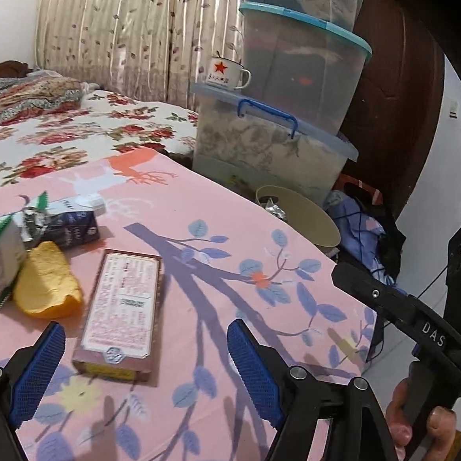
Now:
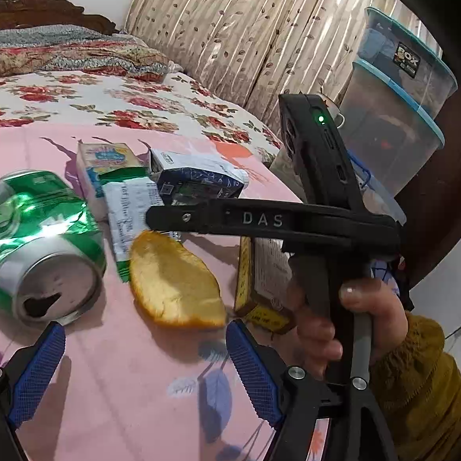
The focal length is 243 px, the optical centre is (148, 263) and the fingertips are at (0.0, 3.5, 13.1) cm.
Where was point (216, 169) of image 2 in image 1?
[59, 210]
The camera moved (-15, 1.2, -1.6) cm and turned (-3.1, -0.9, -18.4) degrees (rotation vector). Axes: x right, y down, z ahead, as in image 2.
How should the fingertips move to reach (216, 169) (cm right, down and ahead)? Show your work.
Same point in image 1: (59, 210)
Lens distortion: too large to triangulate
Estimated depth ≈ 26.0 cm
Right of the camera ≈ 8.0 cm
Down from the camera ≈ -10.9 cm
From the fingertips = (right, down, depth) - fingertips = (8.0, -10.9, 26.0) - (0.0, 3.5, 13.1) = (8.0, -14.4, 12.9) cm
Is that point where the fingertips would close? no
